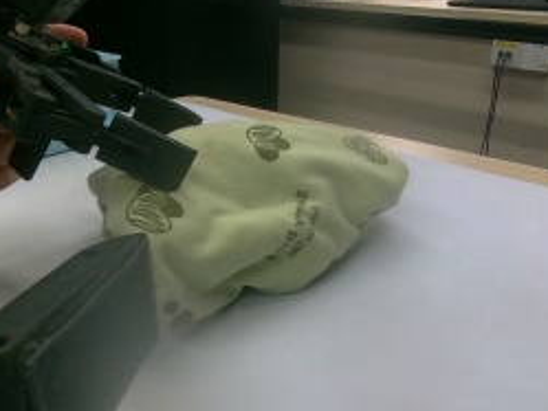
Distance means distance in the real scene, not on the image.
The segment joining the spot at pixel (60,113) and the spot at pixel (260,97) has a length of 132.3 centimeters.
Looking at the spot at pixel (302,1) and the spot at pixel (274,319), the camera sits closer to the spot at pixel (274,319).
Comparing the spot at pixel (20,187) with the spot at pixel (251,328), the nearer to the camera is the spot at pixel (251,328).
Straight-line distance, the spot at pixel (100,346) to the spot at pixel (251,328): 17.4 centimeters.
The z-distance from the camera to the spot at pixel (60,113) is 20.8 centimeters.
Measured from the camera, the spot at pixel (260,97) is 149.7 centimeters away.
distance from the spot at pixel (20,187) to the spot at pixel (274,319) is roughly 27.7 centimeters
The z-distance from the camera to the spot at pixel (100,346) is 7.3 centimeters.
